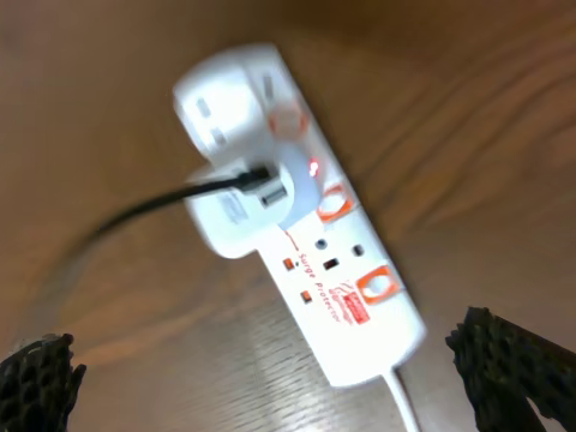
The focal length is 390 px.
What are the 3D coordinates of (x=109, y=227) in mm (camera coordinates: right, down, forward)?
(-128, 8, 268)

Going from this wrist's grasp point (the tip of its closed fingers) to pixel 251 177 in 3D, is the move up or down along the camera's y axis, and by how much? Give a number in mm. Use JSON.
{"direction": "up", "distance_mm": 54}

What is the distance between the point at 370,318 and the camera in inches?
9.10

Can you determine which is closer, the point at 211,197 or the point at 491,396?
the point at 491,396

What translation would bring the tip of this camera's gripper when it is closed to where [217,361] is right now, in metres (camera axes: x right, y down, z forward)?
(-0.040, 0.068, 0.175)

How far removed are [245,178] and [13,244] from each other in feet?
0.699

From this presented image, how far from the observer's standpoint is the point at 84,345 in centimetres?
28.2

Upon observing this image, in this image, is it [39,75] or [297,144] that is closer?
[297,144]

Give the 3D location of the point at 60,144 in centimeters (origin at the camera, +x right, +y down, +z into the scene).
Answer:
(-16.6, -5.2, 26.8)

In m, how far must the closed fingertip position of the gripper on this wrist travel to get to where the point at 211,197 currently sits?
0.118

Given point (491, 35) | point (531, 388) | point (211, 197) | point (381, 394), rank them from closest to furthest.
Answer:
point (531, 388)
point (211, 197)
point (491, 35)
point (381, 394)

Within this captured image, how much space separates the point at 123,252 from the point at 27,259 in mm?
83

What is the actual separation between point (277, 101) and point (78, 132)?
151 mm

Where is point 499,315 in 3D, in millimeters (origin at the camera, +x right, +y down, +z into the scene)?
(127, 60, 246)

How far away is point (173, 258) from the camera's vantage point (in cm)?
26.6

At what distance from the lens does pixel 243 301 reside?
26.3 cm

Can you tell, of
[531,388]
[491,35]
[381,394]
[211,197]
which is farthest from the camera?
[381,394]

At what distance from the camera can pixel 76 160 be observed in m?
0.268

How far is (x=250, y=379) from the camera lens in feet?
0.880

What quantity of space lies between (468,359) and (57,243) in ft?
0.926

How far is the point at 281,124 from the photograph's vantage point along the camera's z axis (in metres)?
0.223

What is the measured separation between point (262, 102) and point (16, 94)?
0.196 m

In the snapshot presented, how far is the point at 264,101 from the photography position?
8.64 inches

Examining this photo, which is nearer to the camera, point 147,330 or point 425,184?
point 425,184

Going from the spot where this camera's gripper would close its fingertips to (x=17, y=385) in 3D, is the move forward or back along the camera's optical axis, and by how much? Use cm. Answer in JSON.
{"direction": "back", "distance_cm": 2.3}

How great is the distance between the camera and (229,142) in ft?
0.740

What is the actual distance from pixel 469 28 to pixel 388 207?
0.112 meters
